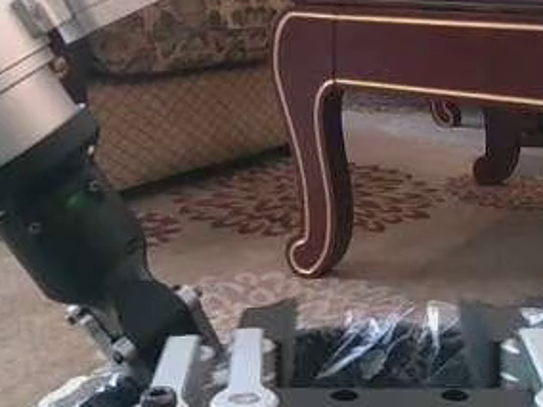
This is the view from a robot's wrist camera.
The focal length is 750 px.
What's the depth of the spot at pixel (415, 251) in this frame?
[A] 8.6 inches
[B] 50.4 inches
[C] 28.0 inches
[D] 15.5 inches
Answer: B
Compute the depth of the spot at pixel (536, 172) in camera coordinates.
[A] 70.2 inches
[B] 37.5 inches
[C] 131.6 inches
Answer: A
how far away is the spot at pixel (190, 180) from the camera in this shot
[A] 10.0 inches
[B] 67.8 inches
[C] 35.8 inches
[D] 18.9 inches
Answer: B
Find the distance between the spot at pixel (333, 92) and the camera.
[A] 75.4 inches
[B] 132.6 inches
[C] 42.9 inches
Answer: C
Work out how far the spot at pixel (12, 25) is from the camera's viewpoint.
[A] 8.0 inches
[B] 11.2 inches
[C] 22.2 inches
[D] 15.8 inches
Answer: B
Say the depth of the spot at pixel (402, 52).
[A] 38.9 inches
[B] 63.5 inches
Answer: A
